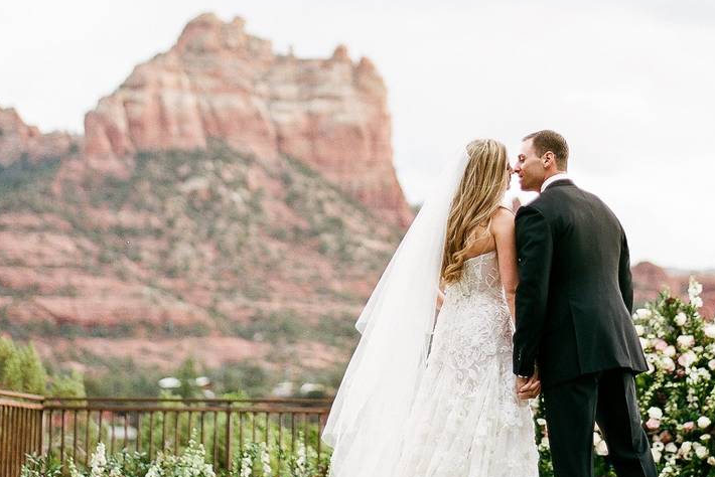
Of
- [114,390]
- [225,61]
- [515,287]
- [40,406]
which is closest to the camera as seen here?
[515,287]

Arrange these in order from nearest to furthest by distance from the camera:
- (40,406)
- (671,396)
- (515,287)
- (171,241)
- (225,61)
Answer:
(515,287)
(671,396)
(40,406)
(171,241)
(225,61)

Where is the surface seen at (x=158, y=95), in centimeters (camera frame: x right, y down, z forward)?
(-1171, -846, 6917)

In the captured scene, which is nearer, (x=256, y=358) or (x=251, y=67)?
(x=256, y=358)

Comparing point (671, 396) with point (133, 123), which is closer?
point (671, 396)

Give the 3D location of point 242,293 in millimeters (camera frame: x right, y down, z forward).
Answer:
(-5749, 2740, 58311)

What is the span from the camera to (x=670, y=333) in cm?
566

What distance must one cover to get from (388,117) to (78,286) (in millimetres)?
27159

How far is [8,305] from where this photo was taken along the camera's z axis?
5496cm

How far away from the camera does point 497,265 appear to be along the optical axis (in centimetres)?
435

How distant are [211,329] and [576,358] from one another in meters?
52.5

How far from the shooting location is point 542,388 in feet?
13.9

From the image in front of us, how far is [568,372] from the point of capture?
411 centimetres

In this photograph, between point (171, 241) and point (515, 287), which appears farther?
point (171, 241)

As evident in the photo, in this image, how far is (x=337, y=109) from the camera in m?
74.9

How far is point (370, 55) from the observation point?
78.2 metres

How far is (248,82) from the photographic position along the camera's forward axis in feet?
245

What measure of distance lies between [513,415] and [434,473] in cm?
36

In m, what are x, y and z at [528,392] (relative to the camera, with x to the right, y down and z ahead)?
(0.62, 0.56, 4.21)

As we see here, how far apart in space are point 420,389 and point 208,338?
51.9m

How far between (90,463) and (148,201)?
54.0 meters

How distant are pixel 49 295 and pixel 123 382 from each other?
8.21m

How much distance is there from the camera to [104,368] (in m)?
53.2
